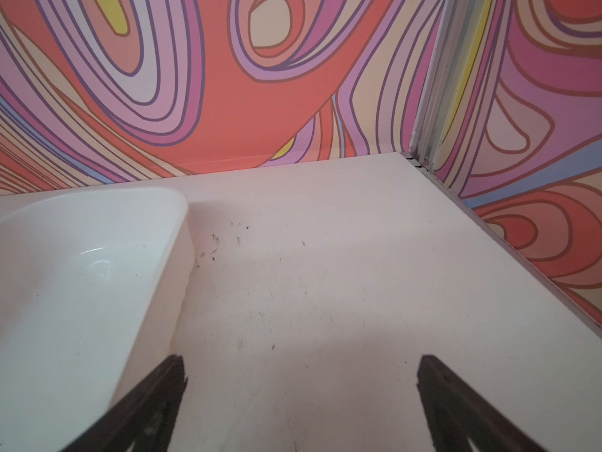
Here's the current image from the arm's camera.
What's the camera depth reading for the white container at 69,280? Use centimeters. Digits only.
24
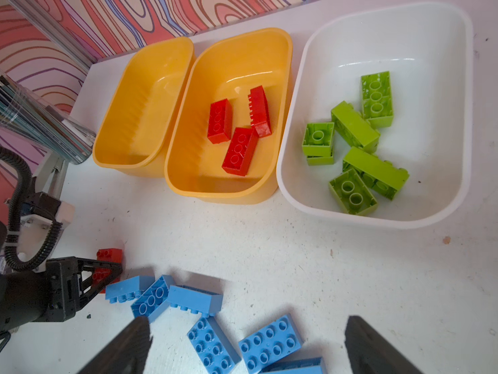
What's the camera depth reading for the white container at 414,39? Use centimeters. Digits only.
28
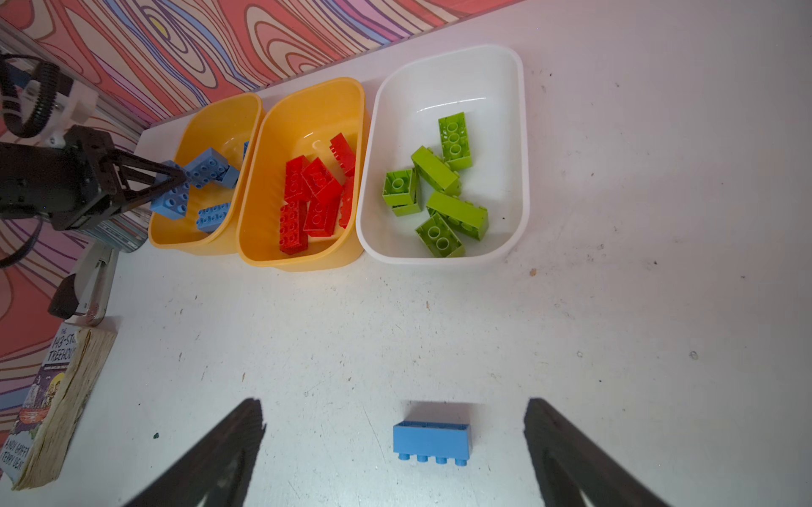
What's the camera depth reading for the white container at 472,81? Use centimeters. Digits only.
35
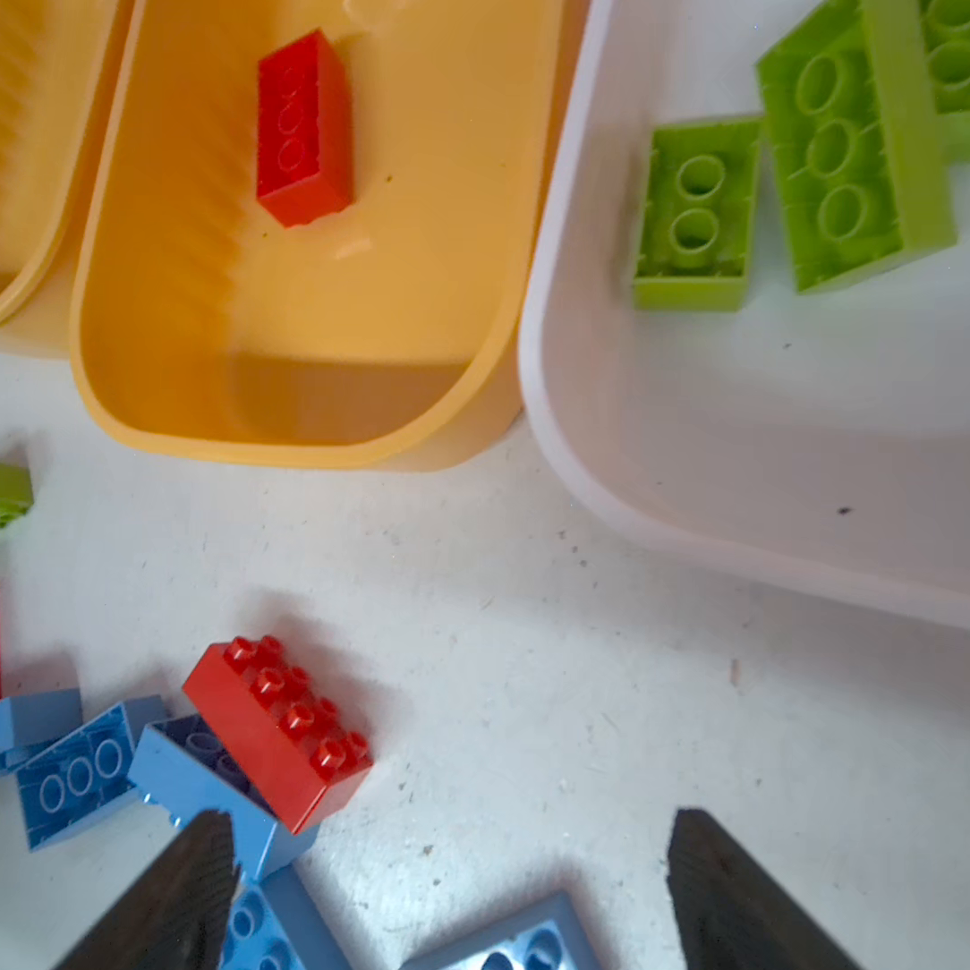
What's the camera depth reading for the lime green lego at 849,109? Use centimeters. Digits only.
16
